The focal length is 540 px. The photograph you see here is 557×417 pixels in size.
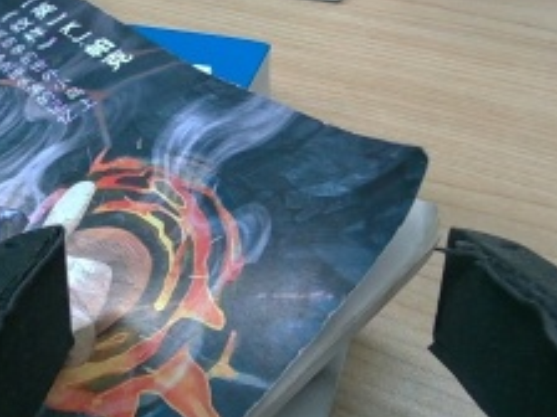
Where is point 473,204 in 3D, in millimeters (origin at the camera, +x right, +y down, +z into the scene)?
(60, -1, 178)

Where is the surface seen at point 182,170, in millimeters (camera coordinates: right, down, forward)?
(-22, -9, 124)

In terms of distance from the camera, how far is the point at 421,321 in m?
0.156

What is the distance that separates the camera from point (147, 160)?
0.125 metres

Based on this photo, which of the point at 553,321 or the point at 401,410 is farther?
the point at 401,410

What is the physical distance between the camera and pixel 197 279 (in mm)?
102

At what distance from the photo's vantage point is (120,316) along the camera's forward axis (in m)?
0.089

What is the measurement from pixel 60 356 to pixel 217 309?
2.9cm

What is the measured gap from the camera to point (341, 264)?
106 mm

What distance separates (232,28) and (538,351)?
0.658 feet

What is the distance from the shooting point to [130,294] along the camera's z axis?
0.095 meters

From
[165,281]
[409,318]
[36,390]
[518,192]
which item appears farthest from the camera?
[518,192]

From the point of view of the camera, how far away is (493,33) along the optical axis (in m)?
0.227

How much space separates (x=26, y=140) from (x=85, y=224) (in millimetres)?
38

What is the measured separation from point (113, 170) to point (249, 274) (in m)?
0.043

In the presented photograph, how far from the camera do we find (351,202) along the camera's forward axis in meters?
0.114

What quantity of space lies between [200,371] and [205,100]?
0.231 feet

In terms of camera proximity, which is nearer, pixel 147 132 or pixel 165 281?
pixel 165 281

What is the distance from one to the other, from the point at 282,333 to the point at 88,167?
6.1 cm

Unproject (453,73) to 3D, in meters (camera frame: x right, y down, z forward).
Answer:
(0.065, -0.051, 0.215)

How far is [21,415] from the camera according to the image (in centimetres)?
6.6

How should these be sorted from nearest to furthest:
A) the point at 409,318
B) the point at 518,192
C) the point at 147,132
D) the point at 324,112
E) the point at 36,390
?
the point at 36,390 → the point at 147,132 → the point at 409,318 → the point at 518,192 → the point at 324,112

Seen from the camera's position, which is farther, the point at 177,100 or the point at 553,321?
the point at 177,100
